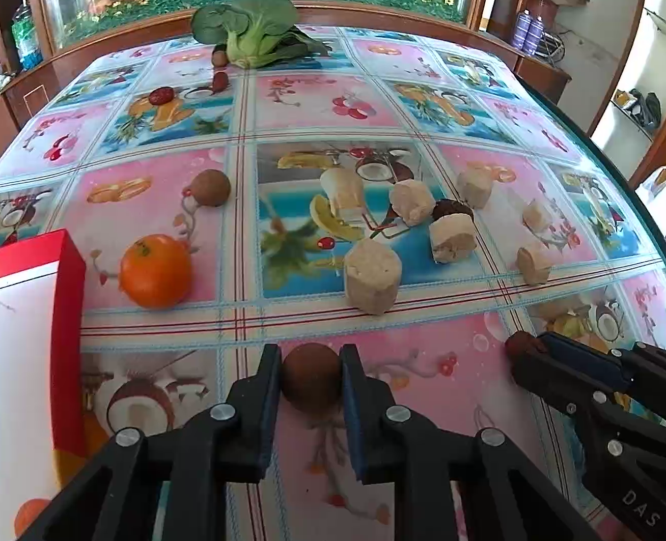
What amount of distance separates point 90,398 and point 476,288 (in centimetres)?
20.1

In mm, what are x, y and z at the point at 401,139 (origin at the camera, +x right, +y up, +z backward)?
(56, 105, -233)

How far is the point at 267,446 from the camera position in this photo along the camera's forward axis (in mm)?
72

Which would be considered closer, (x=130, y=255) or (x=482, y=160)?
(x=130, y=255)

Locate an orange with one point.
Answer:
(28,516)

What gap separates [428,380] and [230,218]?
0.133 m

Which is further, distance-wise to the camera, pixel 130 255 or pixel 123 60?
pixel 123 60

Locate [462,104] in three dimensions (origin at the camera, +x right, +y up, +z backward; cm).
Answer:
(15.5, 19.5, -31.1)

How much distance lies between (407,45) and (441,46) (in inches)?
3.15

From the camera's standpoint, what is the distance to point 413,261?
0.165 metres

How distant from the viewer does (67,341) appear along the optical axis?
10.1cm

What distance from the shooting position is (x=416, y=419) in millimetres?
74

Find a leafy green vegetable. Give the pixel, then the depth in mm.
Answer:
[254,34], 269 mm

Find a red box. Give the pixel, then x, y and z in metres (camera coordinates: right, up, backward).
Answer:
[68,297], at (-0.126, -0.012, -0.110)

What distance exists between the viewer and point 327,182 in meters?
0.192

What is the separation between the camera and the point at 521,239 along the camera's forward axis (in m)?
0.189

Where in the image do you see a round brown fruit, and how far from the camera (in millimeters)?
(311, 378), 103 millimeters

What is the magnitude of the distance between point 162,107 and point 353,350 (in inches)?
11.20

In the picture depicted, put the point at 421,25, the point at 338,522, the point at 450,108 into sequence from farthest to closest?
the point at 421,25, the point at 450,108, the point at 338,522

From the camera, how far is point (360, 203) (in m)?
0.185

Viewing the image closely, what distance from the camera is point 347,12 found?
2.859ft
